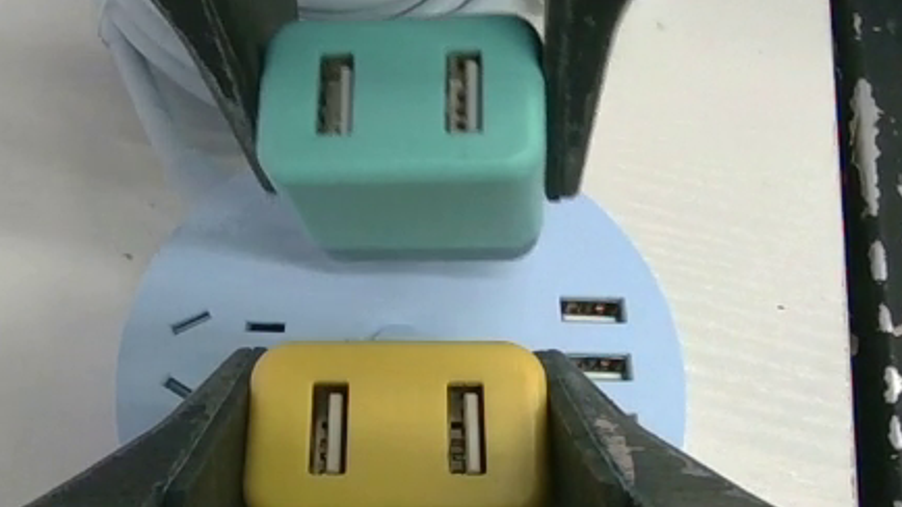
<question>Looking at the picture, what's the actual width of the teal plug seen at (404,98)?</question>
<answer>Side to side, the width of the teal plug seen at (404,98) is about 3.9 cm.</answer>
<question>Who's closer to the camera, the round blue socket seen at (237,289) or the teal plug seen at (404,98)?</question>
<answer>Between the round blue socket seen at (237,289) and the teal plug seen at (404,98), the one more in the foreground is the teal plug.</answer>
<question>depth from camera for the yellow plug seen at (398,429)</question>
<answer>Seen from the camera, the yellow plug seen at (398,429) lies at a depth of 11.6 cm.</answer>
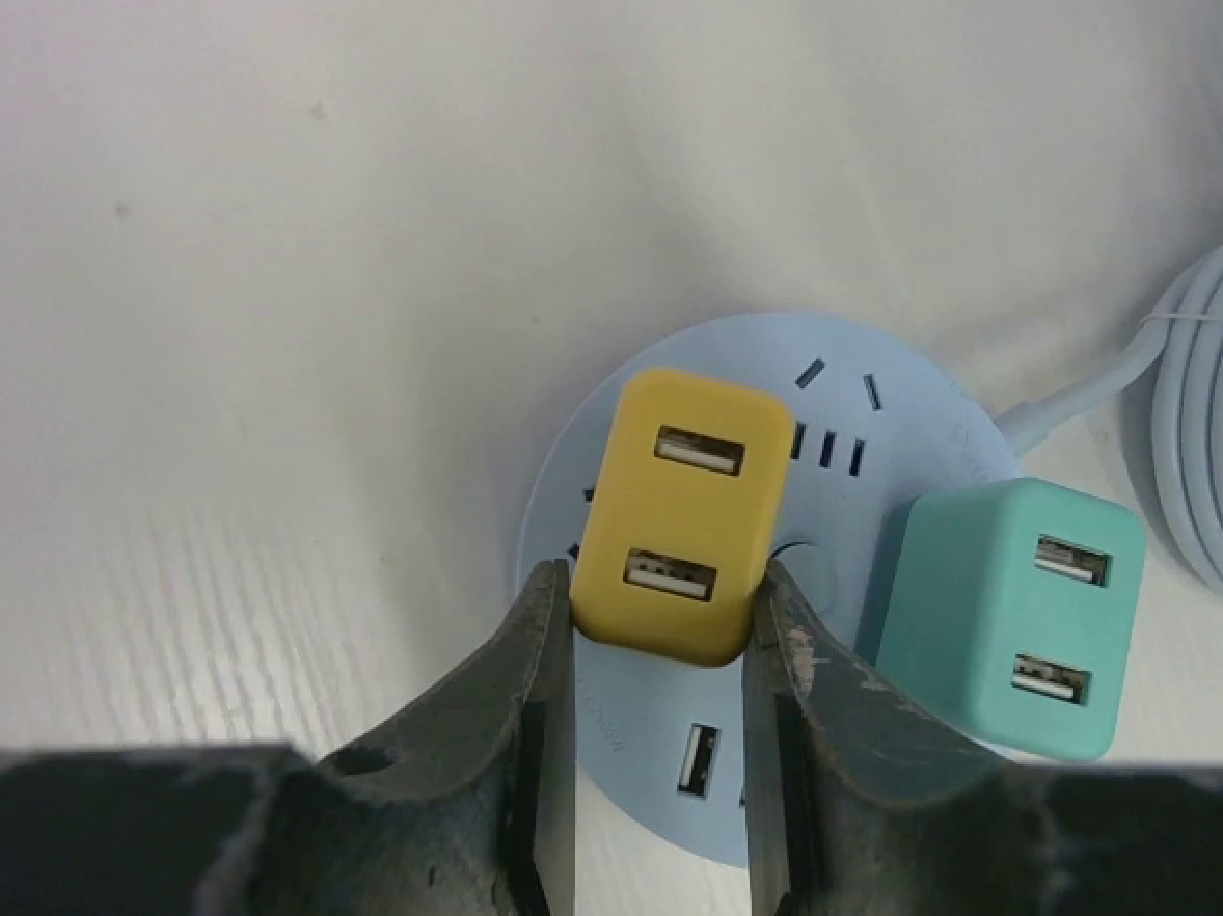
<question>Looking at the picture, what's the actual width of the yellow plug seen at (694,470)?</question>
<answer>Side to side, the width of the yellow plug seen at (694,470) is about 2.4 cm.</answer>
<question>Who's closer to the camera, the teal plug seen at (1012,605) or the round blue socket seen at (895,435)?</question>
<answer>Between the teal plug seen at (1012,605) and the round blue socket seen at (895,435), the one more in the foreground is the teal plug.</answer>
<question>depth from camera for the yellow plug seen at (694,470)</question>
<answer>Seen from the camera, the yellow plug seen at (694,470) lies at a depth of 12.3 cm.</answer>
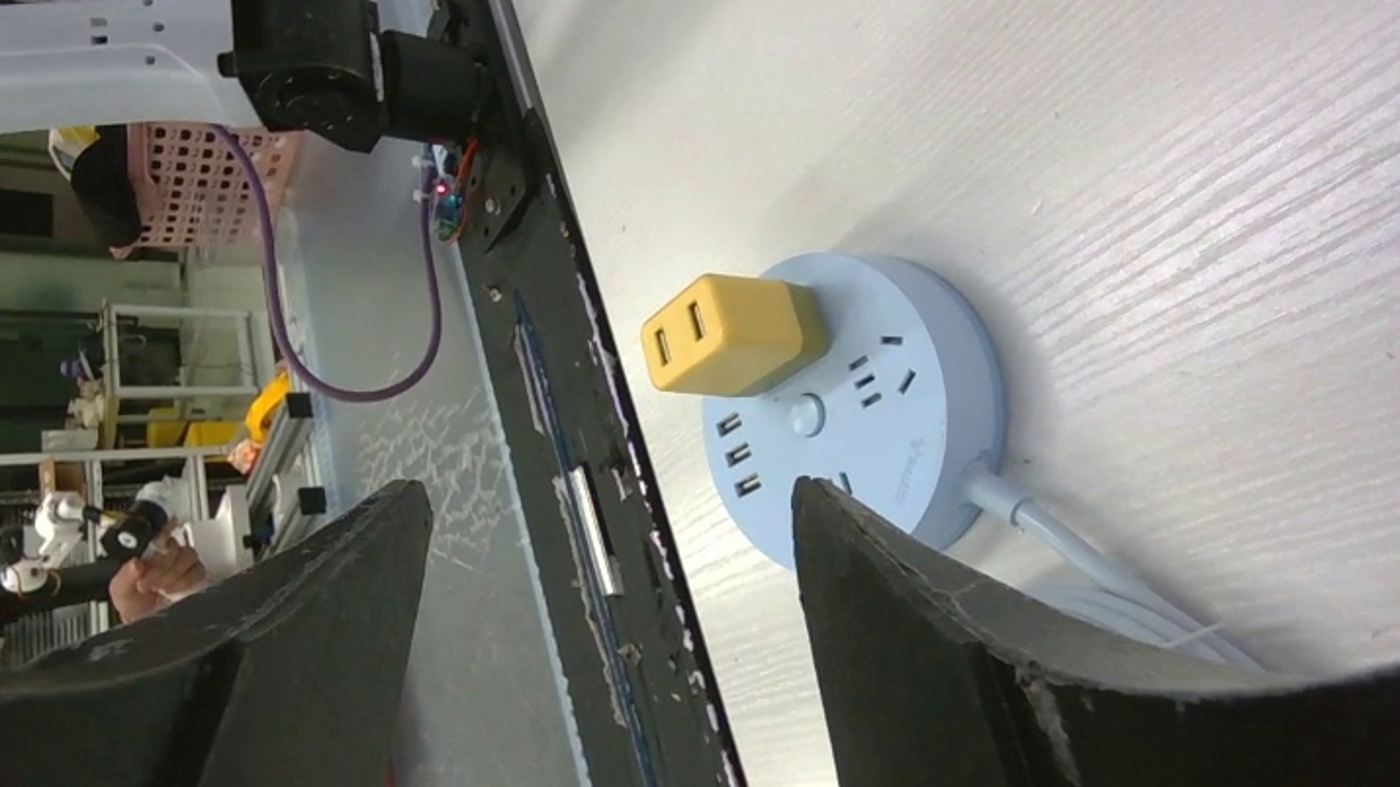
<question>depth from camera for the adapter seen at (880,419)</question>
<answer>Seen from the camera, the adapter seen at (880,419) lies at a depth of 25.8 cm.</answer>
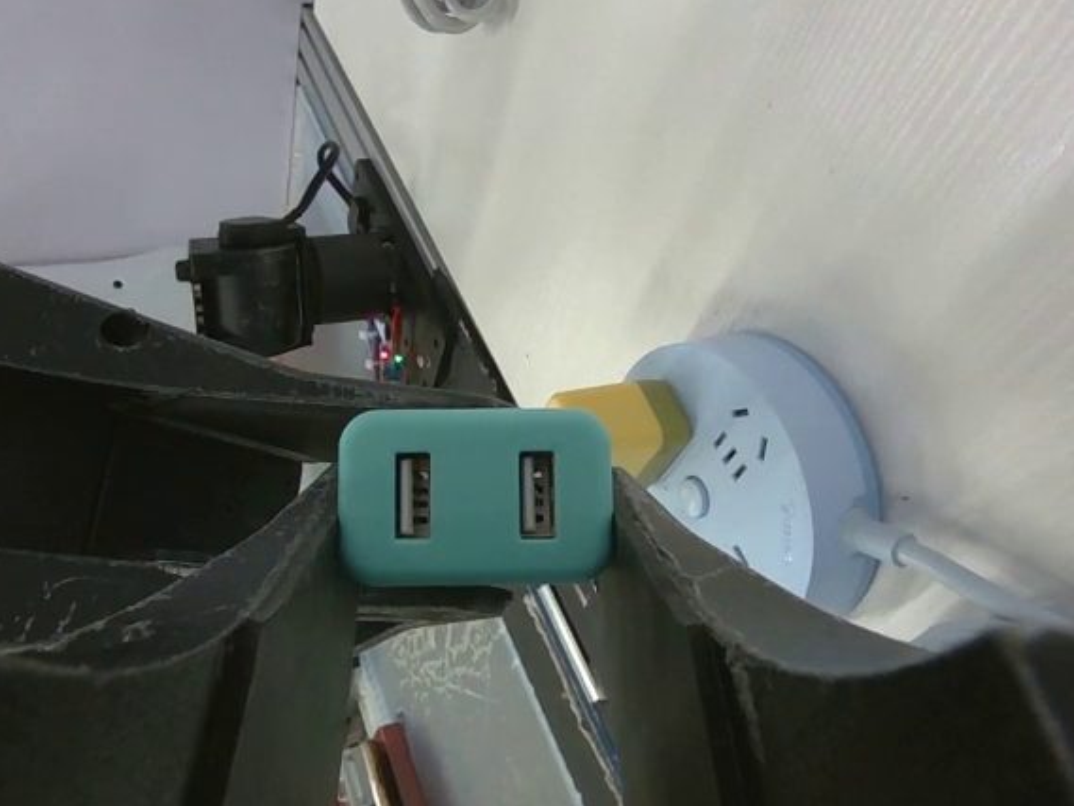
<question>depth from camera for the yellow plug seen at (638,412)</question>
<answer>Seen from the camera, the yellow plug seen at (638,412) lies at a depth of 27.2 cm.</answer>
